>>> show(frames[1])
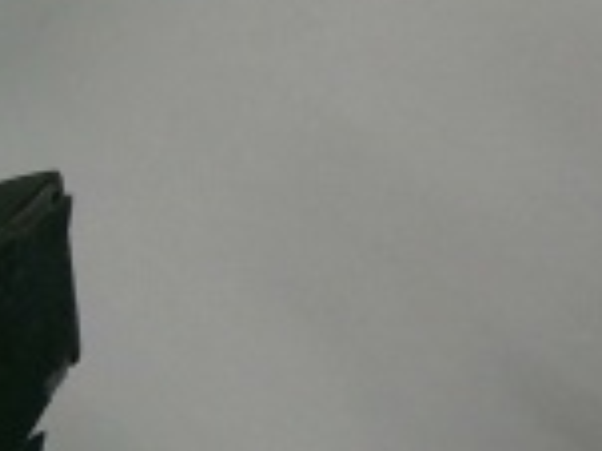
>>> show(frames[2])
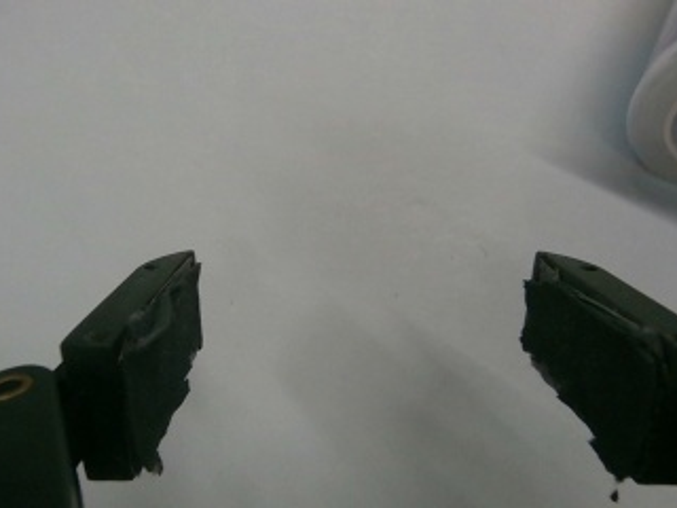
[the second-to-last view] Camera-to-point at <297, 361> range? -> 180mm.
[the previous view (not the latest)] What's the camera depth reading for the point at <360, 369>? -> 175mm.
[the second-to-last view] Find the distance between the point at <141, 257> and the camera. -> 201mm.
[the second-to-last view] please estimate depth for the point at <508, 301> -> 172mm.
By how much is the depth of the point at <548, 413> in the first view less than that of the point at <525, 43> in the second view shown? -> 38mm.
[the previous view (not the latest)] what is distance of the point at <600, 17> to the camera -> 194mm.
